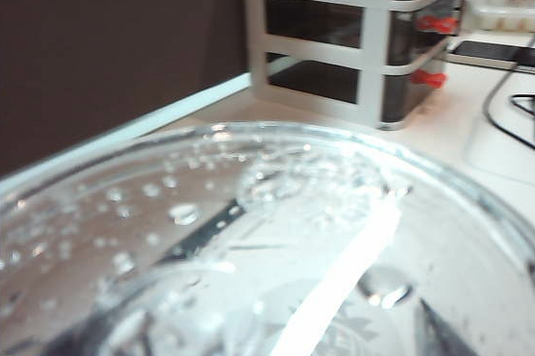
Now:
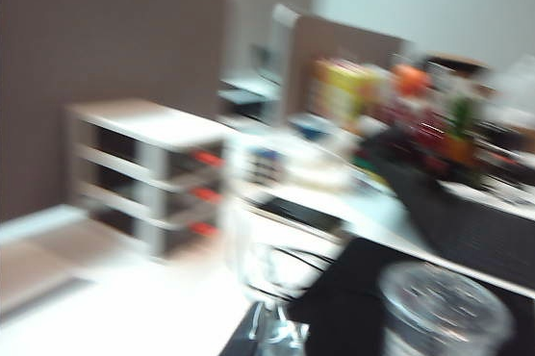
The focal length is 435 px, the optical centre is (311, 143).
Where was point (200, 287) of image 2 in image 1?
[472, 156]
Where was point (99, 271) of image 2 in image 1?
[320, 148]
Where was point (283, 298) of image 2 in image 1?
out of view
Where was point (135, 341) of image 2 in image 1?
[445, 237]
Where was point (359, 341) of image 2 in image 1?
out of view
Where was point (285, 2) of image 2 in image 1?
out of view
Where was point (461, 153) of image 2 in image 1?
out of view
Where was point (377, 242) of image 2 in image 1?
out of view
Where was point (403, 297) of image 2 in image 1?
out of view
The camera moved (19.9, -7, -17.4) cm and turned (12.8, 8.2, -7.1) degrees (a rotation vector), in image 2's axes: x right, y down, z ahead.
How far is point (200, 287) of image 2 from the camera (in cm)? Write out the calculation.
In image 1: (472, 156)
Lens distortion: small
With the camera's turn undone = (472, 156) rotated by (-12.8, -8.2, 7.1) degrees = (400, 269)
Parallax in x = 400 - 200 = 200 px
Pixels from centre = 400 - 311 = 89 px
Depth = (focal length * move right - pixels from centre * move ahead) / parallax = (435 * 19.9 - 89 * (-17.4)) / 200 = (8656.5 - (-1548.6)) / 200 = 10205.1 / 200 = 51.0 cm
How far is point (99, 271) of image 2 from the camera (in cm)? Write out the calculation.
In image 1: (320, 148)
Lens distortion: small
With the camera's turn undone = (320, 148) rotated by (-12.8, -8.2, 7.1) degrees = (250, 245)
Parallax in x = 250 - 99 = 151 px
Pixels from centre = 250 - 311 = -61 px
Depth = (focal length * move right - pixels from centre * move ahead) / parallax = (435 * 19.9 - (-61) * (-17.4)) / 151 = (8656.5 - 1061.4) / 151 = 7595.1 / 151 = 50.3 cm
